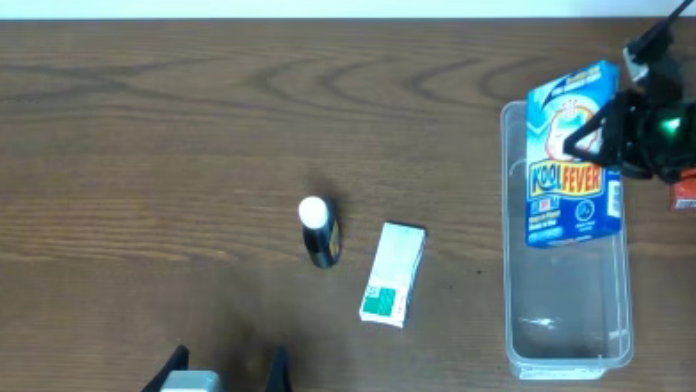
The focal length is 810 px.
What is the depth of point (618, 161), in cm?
75.1
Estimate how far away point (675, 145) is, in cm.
72.8
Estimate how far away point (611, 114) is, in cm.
77.6
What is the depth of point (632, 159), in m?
0.75
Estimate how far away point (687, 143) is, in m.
0.72
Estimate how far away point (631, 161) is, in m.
0.75
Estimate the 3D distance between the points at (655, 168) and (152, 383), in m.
0.51
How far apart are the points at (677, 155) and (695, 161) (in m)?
0.02
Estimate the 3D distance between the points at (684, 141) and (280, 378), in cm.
41.5
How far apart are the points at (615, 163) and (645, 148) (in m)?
0.03
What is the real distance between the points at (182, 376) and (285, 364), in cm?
10.0
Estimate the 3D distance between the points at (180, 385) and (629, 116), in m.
0.48
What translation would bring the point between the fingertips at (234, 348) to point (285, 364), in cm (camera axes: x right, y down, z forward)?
5.0, 1.4, -0.9
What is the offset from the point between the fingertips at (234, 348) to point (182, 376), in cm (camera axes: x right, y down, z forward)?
-4.8, 2.7, 0.0
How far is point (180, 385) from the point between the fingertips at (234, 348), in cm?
6.1
